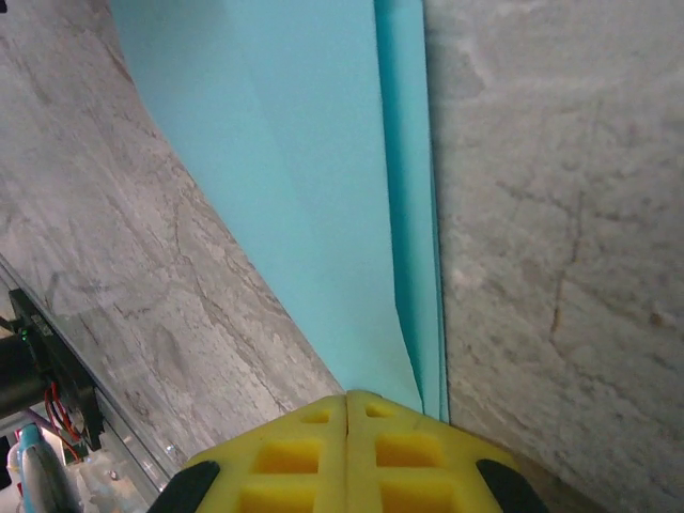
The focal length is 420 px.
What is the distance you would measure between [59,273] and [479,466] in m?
0.293

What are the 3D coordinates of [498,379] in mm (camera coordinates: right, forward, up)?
(25, 67, -20)

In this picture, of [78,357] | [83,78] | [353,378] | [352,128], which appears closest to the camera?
[352,128]

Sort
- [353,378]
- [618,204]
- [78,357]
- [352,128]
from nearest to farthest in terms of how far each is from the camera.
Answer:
[618,204]
[352,128]
[353,378]
[78,357]

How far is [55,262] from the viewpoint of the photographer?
10.66 inches

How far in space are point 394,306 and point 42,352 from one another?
37.0 centimetres

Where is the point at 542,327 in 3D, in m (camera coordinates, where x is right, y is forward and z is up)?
(0.029, 0.060, -0.010)

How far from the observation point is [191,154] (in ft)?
0.367

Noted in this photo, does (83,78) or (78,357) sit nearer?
(83,78)

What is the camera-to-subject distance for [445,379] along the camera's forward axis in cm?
7.4

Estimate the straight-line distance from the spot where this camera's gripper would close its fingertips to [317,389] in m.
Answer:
0.012

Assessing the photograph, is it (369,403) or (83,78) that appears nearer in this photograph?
(369,403)

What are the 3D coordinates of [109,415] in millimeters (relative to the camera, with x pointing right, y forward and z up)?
(-161, 284, -109)

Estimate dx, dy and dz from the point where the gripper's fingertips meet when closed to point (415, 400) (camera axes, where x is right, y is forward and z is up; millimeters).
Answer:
(13, -14, 8)

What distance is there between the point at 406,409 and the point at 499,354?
0.080ft

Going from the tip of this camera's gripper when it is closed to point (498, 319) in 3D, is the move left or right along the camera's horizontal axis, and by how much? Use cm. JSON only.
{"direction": "right", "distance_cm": 2.3}

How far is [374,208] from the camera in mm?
73

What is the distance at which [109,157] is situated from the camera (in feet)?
0.511

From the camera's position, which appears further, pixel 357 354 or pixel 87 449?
pixel 87 449

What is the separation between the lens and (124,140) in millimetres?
142

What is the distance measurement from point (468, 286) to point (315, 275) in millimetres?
36

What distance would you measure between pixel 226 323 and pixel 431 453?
77 mm

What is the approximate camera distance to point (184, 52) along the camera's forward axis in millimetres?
102

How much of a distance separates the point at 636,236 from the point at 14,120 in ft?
1.007

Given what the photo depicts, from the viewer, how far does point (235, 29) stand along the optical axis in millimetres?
86

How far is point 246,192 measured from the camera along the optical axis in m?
0.101

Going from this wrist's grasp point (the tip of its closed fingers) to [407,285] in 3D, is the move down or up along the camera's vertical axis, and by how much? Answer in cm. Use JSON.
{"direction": "up", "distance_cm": 3.0}
